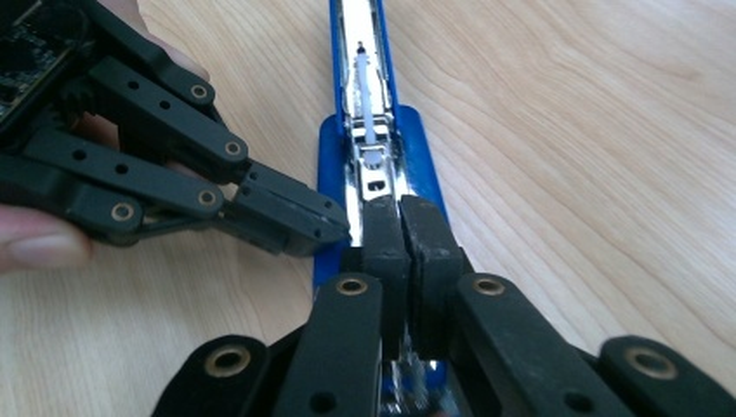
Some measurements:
* **the spot at pixel (398,313) vs the metal staple track at pixel (370,131) farther:** The metal staple track at pixel (370,131).
* **Euclidean the spot at pixel (716,119)–the metal staple track at pixel (370,131):** 16.2 centimetres.
* **the spot at pixel (322,397) compared to the spot at pixel (598,285), nearer:** The spot at pixel (322,397).
* **depth reading for the spot at pixel (257,282):** 15.7 centimetres.
* **closer: the spot at pixel (210,66) or the spot at pixel (716,119):** The spot at pixel (716,119).
